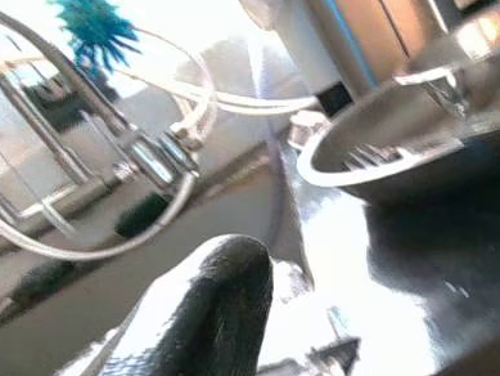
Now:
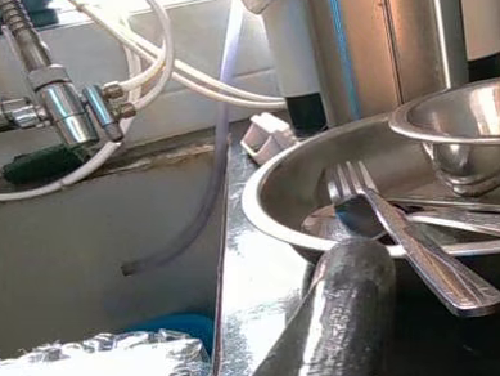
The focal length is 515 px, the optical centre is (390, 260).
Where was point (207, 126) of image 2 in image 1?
[259, 142]
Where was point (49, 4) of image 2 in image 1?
[110, 83]
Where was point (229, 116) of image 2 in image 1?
[274, 127]
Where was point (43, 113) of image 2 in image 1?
[135, 167]
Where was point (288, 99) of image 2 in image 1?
[317, 95]
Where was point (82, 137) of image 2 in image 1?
[168, 176]
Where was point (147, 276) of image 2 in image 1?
hidden
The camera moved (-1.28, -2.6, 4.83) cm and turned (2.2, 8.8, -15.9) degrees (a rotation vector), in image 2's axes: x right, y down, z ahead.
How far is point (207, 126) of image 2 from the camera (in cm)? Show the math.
Same point in image 1: (259, 142)
Lens distortion: small
Corrected for the turn = (259, 142) rotated by (-2.2, -8.8, 15.9) degrees = (210, 114)
Disparity in y = 114 − 126 = -12 px
Pixels from centre = 114 − 260 = -146 px
Depth = (focal length × move down − pixels from centre × move ahead) ÷ disparity = (515 × (-2.6) − (-146) × 4.83) ÷ (-12) = (-1339 − (-705.18)) ÷ (-12) = -633.82 ÷ (-12) = 52.8 cm
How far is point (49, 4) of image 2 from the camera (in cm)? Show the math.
Same point in image 1: (110, 83)
Lens distortion: small
Corrected for the turn = (110, 83) rotated by (-2.2, -8.8, 15.9) degrees = (68, 3)
Disparity in x = 68 − 49 = 19 px
Pixels from centre = 68 − 390 = -322 px
Depth = (focal length × move right − pixels from centre × move ahead) ÷ disparity = (515 × (-1.28) − (-322) × 4.83) ÷ 19 = (-659.2 − (-1555.26)) ÷ 19 = 896.06 ÷ 19 = 47.2 cm
